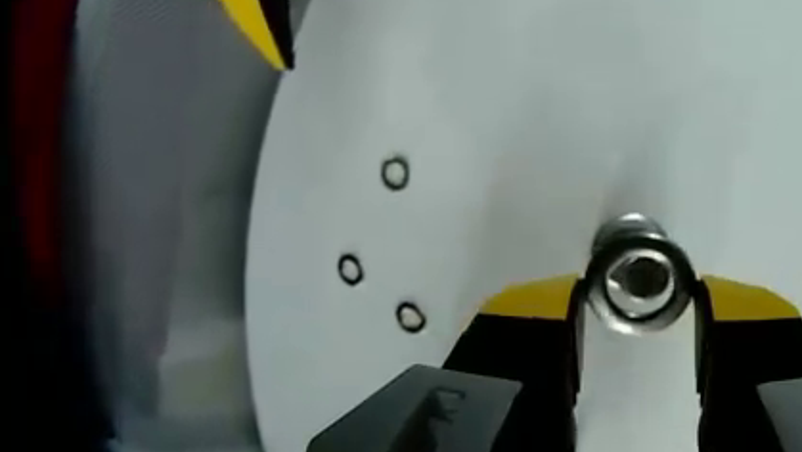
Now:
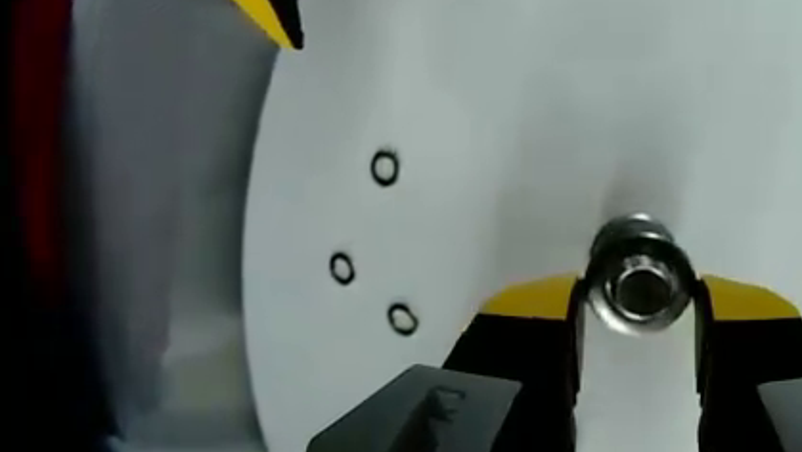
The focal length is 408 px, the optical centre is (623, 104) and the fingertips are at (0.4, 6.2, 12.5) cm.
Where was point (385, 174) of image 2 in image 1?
[396, 179]
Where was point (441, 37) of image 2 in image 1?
[444, 53]
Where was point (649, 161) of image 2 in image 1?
[644, 167]
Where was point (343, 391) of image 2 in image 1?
[344, 390]
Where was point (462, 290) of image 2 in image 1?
[466, 289]
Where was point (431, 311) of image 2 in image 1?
[438, 309]
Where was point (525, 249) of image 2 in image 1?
[525, 251]
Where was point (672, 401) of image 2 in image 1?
[672, 400]
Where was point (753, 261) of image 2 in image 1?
[741, 259]
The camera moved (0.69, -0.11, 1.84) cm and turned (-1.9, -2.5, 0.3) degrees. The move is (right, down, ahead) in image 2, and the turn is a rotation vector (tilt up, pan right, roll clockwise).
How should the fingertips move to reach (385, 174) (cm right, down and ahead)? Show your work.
Same point in image 1: (396, 179)
Lens distortion: too large to triangulate
Depth ≈ 17.8 cm
Right of the camera ≈ -12.0 cm
Down from the camera ≈ 3.5 cm
Offset = (right, down, depth) − fingertips = (-12.0, 3.5, 17.8) − (0.4, 6.2, 12.5) = (-12.4, -2.7, 5.3) cm
Is that point where the fingertips would close? no
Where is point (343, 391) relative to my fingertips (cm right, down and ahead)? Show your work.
Same point in image 1: (344, 390)
Lens distortion: too large to triangulate
Depth ≈ 15.3 cm
Right of the camera ≈ -16.7 cm
Down from the camera ≈ 17.2 cm
Offset = (right, down, depth) − fingertips = (-16.7, 17.2, 15.3) − (0.4, 6.2, 12.5) = (-17.1, 11.0, 2.8) cm
Is that point where the fingertips would close? no
